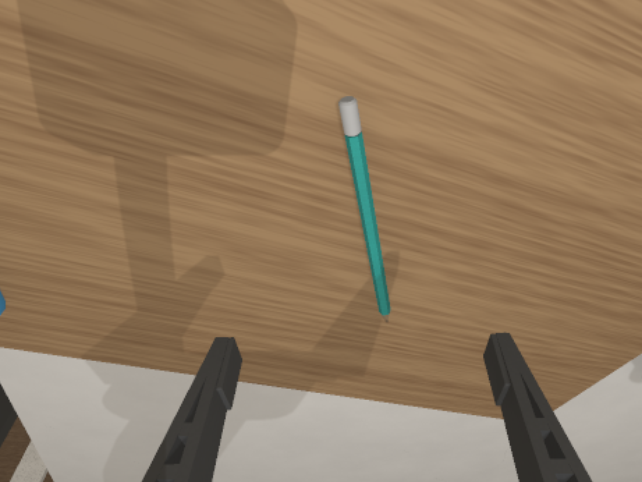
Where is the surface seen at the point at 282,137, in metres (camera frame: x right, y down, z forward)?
(-0.016, -0.044, 0.173)

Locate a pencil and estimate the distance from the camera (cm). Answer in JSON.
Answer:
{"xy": [365, 198], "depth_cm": 18.5}

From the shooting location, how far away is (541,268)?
0.23 m

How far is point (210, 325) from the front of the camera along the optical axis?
268 mm

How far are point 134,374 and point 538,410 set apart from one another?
0.934ft

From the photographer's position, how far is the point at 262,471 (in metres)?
0.45

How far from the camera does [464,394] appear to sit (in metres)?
0.33

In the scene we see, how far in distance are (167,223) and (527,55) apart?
0.571ft

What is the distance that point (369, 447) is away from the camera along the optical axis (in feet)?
1.35

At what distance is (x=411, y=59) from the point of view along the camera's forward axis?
14.8 cm

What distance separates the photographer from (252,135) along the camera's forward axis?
0.567 feet

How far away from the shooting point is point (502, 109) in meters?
0.16

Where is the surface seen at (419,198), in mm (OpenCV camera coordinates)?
(48, -21, 193)

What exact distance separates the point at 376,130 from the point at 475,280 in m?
0.12
